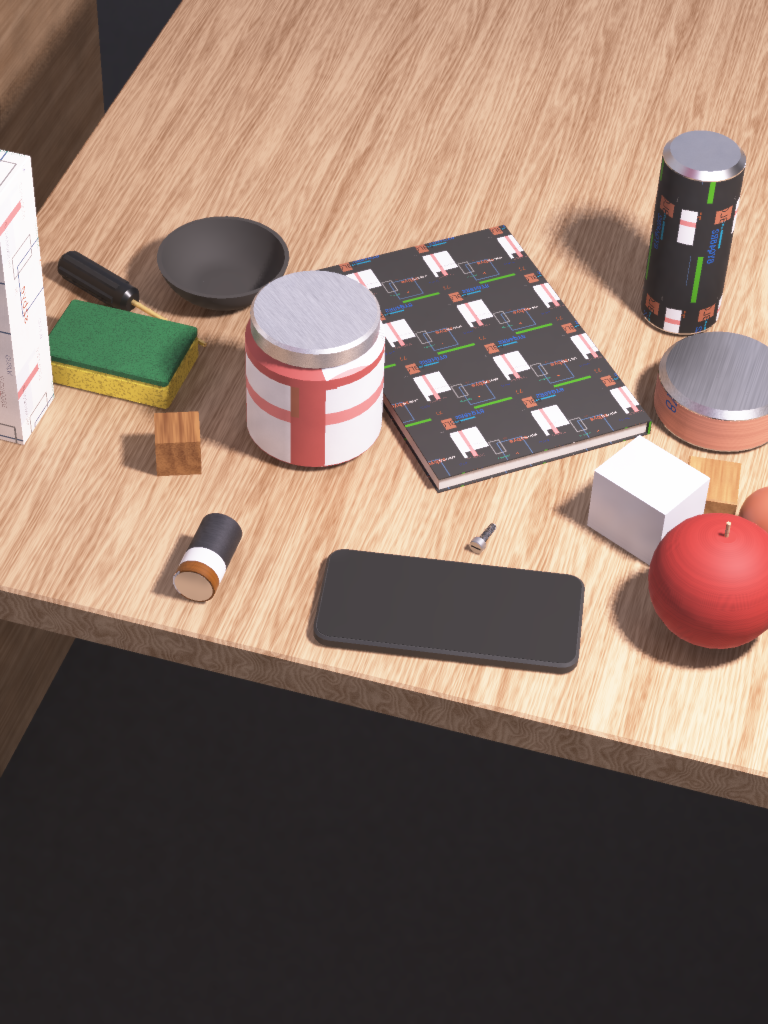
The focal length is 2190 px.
1. Let me know the depth of the can at (715, 391).
[1] 2.4 metres
[2] 1.4 metres
2
2. is the jar at (314, 368) more distant from the lens than the surface at (300, 235)
[1] Yes
[2] No
2
3. how far is it the jar at (314, 368) to the block at (644, 497)
[1] 0.4 metres
[2] 0.6 metres
[3] 0.2 metres
[4] 1.1 metres
3
4. How far is the block at (644, 497) from where the picture was taken?
[1] 0.6 metres
[2] 0.3 metres
[3] 1.3 metres
[4] 2.8 metres
3
